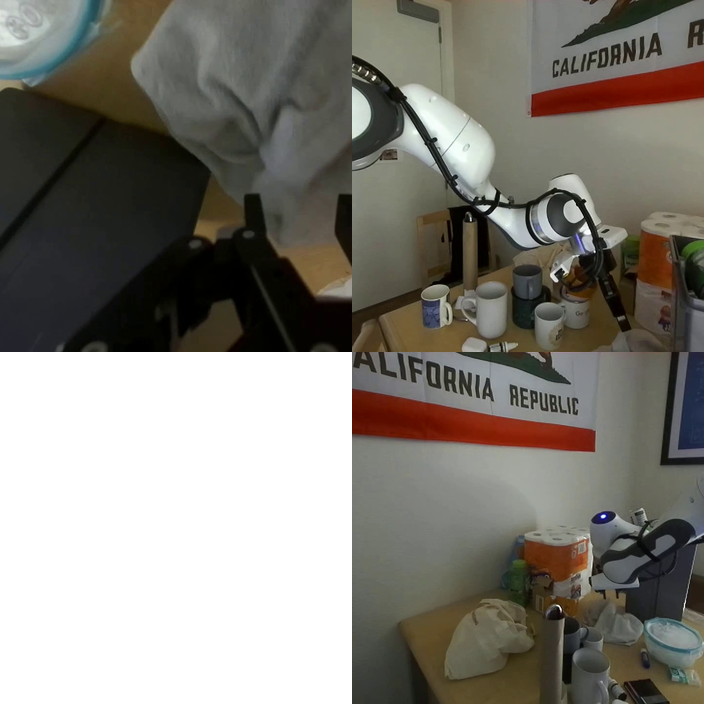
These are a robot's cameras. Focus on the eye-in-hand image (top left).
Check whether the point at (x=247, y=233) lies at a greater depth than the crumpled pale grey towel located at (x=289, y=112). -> nope
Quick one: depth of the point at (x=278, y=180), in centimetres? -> 22.4 centimetres
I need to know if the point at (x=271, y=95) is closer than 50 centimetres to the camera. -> yep
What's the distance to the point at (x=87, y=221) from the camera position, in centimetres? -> 24.0 centimetres
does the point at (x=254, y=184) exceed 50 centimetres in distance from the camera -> nope
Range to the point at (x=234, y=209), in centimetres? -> 36.4 centimetres
